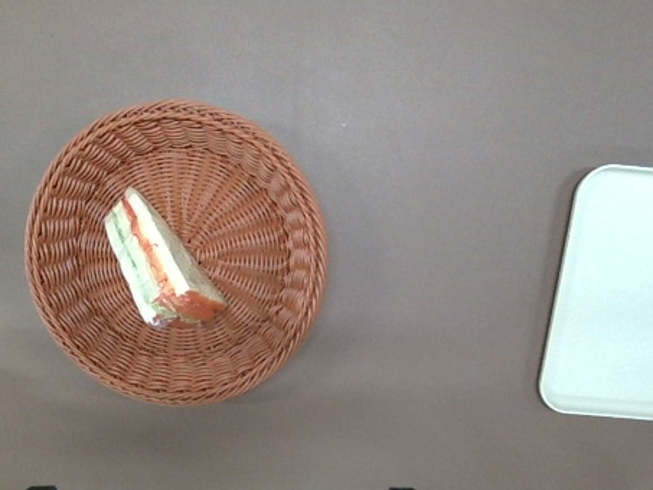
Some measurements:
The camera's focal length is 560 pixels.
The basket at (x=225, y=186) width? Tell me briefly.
The span of the basket at (x=225, y=186) from edge to edge is 28.9 cm.
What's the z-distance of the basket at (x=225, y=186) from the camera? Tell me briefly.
From the viewpoint of this photo, the basket at (x=225, y=186) is 56.2 cm away.
